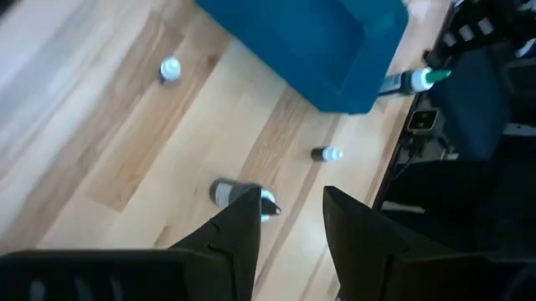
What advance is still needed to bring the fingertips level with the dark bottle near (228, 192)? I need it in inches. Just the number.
5.6
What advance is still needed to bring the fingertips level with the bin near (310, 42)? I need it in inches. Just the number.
12.3
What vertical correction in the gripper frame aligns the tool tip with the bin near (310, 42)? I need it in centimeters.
up by 7.2
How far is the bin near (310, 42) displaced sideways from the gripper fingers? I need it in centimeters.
right by 4.5
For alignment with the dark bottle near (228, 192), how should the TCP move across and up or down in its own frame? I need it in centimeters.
left by 5.2, down by 7.3
